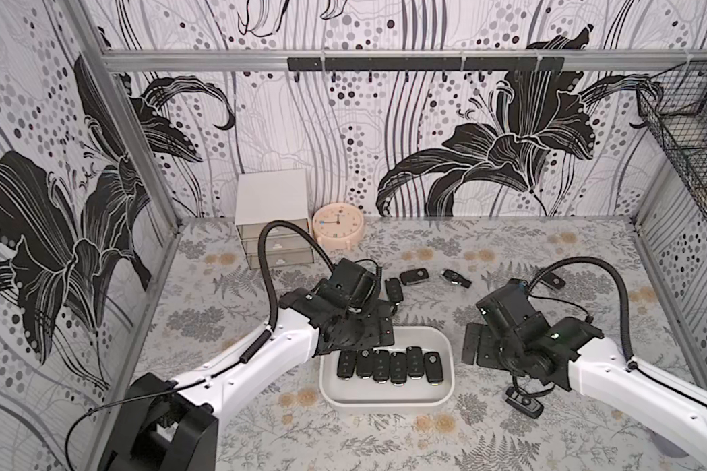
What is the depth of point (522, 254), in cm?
117.0
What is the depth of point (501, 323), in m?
0.676
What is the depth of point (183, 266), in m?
1.151
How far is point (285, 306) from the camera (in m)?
0.609
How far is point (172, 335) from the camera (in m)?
1.027
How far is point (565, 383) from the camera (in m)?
0.594
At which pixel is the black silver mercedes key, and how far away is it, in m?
(450, 273), 1.110 m
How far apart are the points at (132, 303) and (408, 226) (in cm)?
66.1
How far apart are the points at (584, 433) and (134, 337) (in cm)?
94.1
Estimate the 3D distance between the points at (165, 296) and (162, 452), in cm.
68.0
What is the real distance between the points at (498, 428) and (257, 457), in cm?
43.6
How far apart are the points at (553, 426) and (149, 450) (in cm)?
69.2
